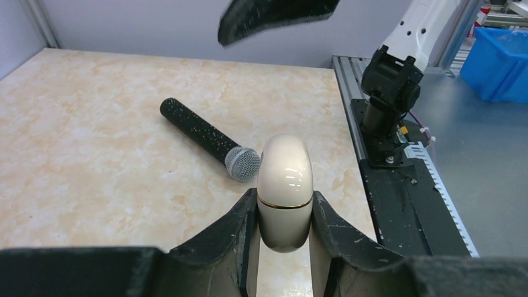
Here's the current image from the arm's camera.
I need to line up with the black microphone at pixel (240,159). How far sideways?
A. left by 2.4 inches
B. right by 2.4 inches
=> A
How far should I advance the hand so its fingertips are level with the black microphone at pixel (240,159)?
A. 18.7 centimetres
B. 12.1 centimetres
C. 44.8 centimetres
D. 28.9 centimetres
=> A
